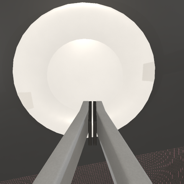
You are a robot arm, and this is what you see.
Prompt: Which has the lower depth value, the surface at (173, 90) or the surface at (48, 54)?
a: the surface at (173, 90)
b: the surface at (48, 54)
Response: b: the surface at (48, 54)

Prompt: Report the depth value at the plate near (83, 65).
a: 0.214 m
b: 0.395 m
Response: a: 0.214 m

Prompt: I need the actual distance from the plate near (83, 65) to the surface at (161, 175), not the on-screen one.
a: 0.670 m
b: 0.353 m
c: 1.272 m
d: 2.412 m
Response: c: 1.272 m

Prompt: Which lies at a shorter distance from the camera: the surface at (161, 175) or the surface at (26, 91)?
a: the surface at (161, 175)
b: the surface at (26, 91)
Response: b: the surface at (26, 91)

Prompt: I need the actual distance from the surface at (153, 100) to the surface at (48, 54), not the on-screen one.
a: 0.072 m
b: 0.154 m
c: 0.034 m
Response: b: 0.154 m

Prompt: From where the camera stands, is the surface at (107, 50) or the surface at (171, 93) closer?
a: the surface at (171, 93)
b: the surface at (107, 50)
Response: b: the surface at (107, 50)

